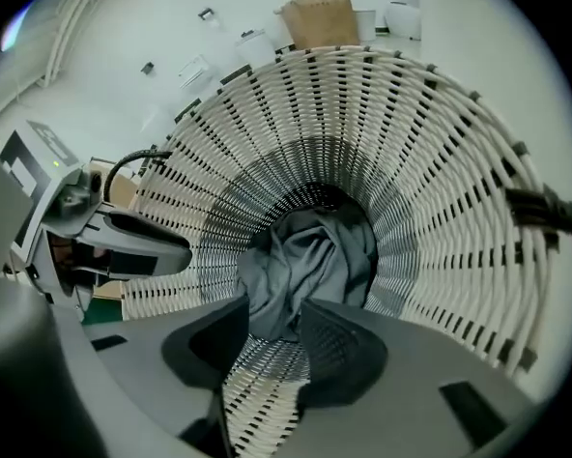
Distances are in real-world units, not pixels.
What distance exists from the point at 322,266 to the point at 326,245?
0.116ft

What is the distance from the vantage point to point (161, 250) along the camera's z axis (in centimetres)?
10.4

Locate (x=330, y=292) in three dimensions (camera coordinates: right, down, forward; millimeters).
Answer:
(76, 106, 231)

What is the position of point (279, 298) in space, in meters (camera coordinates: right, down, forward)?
(-0.009, 0.116, 0.232)

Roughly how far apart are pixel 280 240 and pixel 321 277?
11.0 centimetres

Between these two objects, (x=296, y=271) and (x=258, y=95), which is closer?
(x=258, y=95)

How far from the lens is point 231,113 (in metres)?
0.17

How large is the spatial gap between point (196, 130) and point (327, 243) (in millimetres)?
273

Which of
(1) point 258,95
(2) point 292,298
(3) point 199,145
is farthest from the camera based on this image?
(2) point 292,298

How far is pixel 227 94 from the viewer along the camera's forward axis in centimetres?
14.0

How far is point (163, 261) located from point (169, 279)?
0.515 ft

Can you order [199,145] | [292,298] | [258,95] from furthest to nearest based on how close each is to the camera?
[292,298]
[199,145]
[258,95]

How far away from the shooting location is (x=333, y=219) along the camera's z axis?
0.26 m

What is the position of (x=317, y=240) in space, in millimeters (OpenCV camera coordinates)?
(55, 20, 254)

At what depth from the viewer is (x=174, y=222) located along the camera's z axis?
0.22m

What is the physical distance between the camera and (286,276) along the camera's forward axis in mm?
246

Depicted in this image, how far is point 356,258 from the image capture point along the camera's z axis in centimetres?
24.6

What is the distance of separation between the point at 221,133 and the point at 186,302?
31.8 cm

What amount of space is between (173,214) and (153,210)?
0.04m

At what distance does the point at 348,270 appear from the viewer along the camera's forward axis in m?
0.24

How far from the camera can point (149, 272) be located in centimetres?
9.6

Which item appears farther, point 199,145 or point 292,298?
point 292,298

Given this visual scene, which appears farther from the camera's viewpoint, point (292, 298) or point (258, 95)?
point (292, 298)
